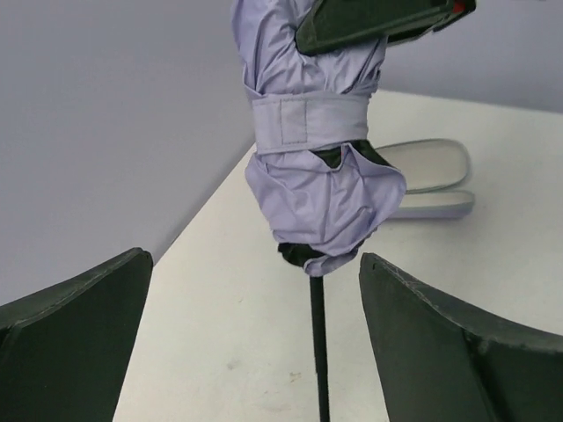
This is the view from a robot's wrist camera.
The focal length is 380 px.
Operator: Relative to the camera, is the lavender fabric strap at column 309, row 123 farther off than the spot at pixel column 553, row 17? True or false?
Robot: false
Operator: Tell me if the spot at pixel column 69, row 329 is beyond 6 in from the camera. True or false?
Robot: false
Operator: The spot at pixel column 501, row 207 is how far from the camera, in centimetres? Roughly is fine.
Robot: Looks like 58 cm.
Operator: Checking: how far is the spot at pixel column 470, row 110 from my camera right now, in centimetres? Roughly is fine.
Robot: Depth: 71 cm.
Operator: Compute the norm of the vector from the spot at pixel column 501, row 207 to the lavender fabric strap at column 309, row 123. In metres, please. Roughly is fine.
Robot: About 0.49 m apart.
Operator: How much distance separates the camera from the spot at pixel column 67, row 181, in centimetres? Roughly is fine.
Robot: Close to 55 cm.
